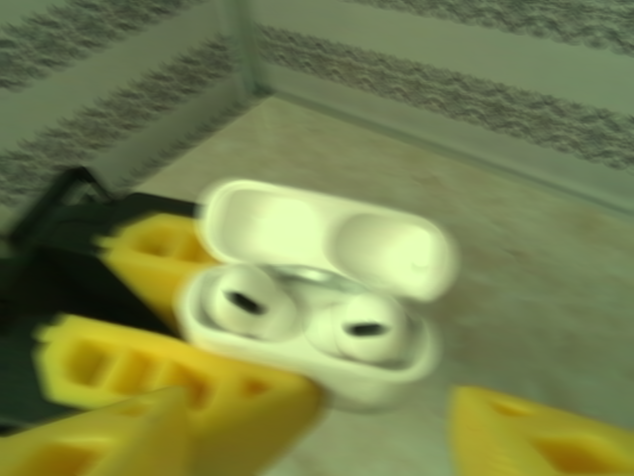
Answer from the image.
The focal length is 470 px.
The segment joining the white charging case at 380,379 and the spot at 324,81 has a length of 73.9 cm.
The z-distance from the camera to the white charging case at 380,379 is 10.0 cm.
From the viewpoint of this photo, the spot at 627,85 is 48.2 cm away.
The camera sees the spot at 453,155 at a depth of 66.7 cm.
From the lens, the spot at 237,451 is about 10.3 cm away.
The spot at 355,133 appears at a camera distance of 71.8 cm.
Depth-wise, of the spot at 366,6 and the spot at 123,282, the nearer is the spot at 123,282.
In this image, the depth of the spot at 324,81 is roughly 77.9 cm.
